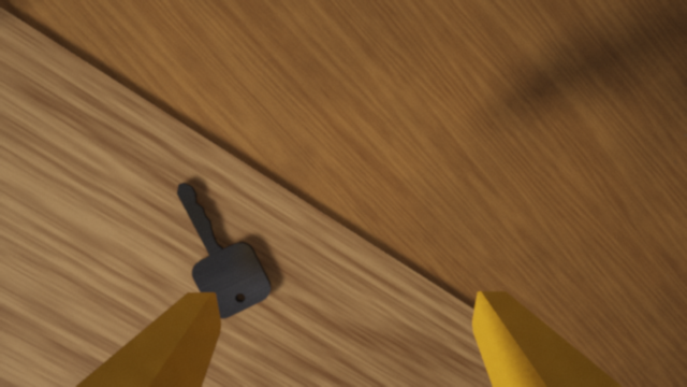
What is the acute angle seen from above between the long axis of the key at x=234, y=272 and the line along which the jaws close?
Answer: 65°
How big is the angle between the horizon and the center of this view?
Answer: 84°
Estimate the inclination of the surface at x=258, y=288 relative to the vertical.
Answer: 90°
